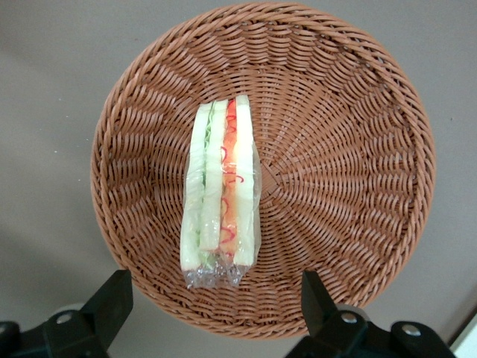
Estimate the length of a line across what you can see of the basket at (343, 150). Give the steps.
Physical size ≈ 28.9 cm
Edges: (106, 240), (419, 98)
Size in pixels = sqrt((419 - 106)^2 + (240 - 98)^2) = 344 px
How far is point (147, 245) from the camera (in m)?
0.279
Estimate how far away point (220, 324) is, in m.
0.270
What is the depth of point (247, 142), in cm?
22.2
